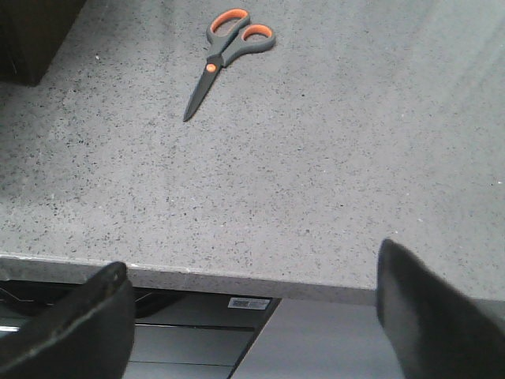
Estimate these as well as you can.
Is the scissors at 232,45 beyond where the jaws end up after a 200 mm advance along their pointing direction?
Yep
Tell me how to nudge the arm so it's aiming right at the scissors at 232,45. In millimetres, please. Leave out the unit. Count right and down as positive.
(-26, -59)
